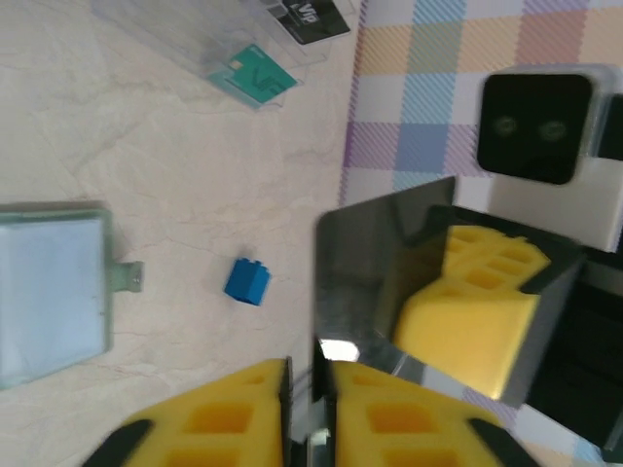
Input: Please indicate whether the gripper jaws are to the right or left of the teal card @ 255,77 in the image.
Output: right
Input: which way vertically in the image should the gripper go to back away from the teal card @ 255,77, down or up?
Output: down
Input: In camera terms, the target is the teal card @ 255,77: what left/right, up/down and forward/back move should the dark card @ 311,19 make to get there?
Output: 5.2 centimeters to the left / 3.7 centimeters down / 3.0 centimeters forward
